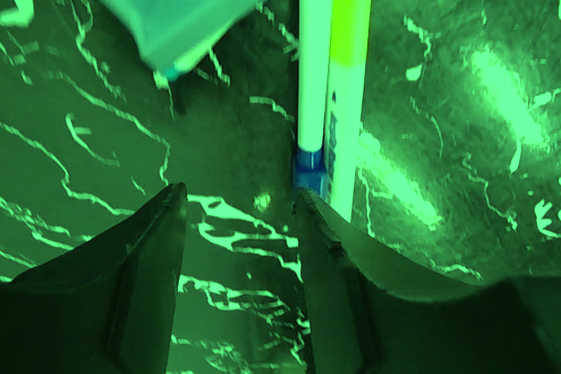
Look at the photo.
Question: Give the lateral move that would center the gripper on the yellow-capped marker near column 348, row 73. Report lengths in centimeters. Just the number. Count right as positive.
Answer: 3.5

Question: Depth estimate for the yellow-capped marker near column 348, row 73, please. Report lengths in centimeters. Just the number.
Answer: 14.7

